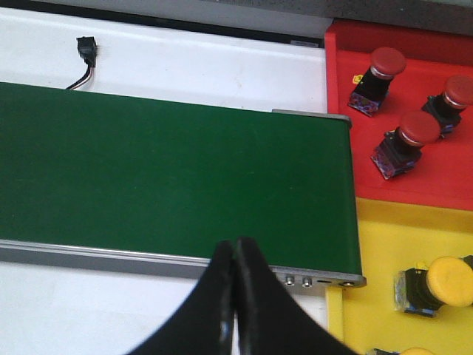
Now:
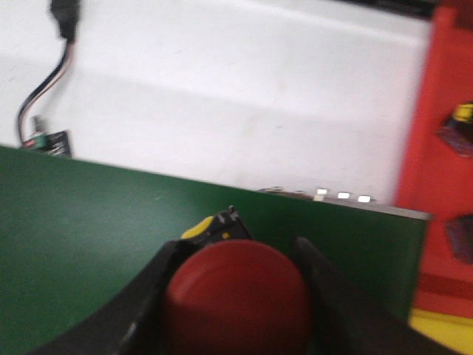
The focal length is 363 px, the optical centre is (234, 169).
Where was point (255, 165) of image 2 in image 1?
hidden
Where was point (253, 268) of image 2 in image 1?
moved
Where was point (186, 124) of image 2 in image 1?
hidden
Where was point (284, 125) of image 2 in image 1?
[242, 106]
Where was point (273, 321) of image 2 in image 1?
moved
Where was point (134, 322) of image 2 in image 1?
on the gripper
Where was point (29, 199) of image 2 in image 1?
[72, 120]
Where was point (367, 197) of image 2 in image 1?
hidden
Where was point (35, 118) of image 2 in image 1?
hidden
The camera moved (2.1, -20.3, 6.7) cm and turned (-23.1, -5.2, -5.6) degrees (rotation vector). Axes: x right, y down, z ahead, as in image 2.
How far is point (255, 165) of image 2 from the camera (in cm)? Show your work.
Match in image 1: hidden, so can't triangulate
Depth ≈ 30.4 cm
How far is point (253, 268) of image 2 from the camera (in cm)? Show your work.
Match in image 1: it moved, so can't triangulate
Depth ≈ 8.4 cm
